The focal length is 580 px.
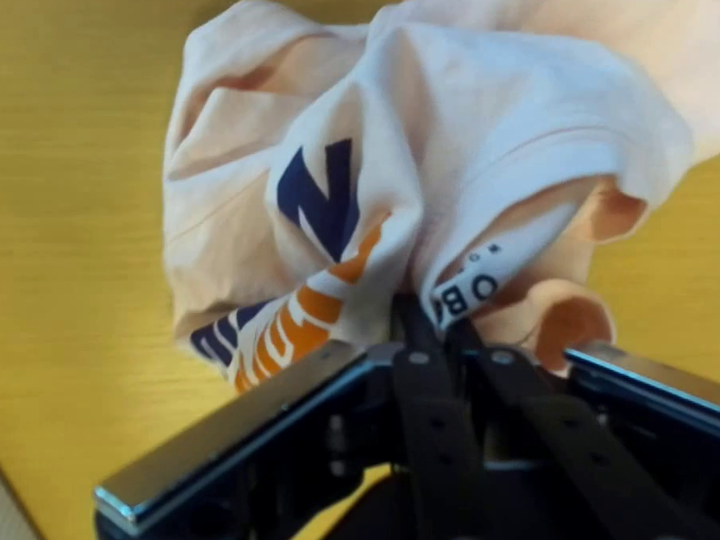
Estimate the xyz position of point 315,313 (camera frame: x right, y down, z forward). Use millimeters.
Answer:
(-13, 12, 166)

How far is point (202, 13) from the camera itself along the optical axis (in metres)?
0.230

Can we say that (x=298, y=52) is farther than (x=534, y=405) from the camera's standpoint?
Yes

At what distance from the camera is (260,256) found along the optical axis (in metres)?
0.222

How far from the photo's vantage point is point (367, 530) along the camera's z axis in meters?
0.083

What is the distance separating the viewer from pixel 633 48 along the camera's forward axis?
219 millimetres

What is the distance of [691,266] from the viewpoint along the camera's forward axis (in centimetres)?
30.6

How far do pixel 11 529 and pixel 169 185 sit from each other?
7.92 inches

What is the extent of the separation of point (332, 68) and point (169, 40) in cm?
6.7

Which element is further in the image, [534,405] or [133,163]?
[133,163]

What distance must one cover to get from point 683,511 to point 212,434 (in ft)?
0.233

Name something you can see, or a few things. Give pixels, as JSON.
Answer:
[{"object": "cloth", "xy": [521, 108]}]

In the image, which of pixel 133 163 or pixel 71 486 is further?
pixel 71 486

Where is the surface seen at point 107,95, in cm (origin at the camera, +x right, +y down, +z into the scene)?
(-10.3, -7.1, 23.4)

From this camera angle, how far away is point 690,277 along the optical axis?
0.308 m

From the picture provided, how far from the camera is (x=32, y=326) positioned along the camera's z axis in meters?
0.263

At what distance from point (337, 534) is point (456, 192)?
101mm

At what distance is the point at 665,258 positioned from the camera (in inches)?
11.90
